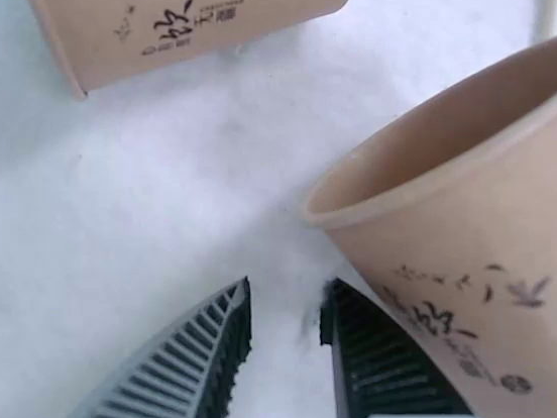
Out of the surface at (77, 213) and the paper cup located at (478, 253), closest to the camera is the paper cup located at (478, 253).
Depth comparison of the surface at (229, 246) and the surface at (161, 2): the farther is the surface at (229, 246).
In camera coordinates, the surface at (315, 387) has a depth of 14 cm.
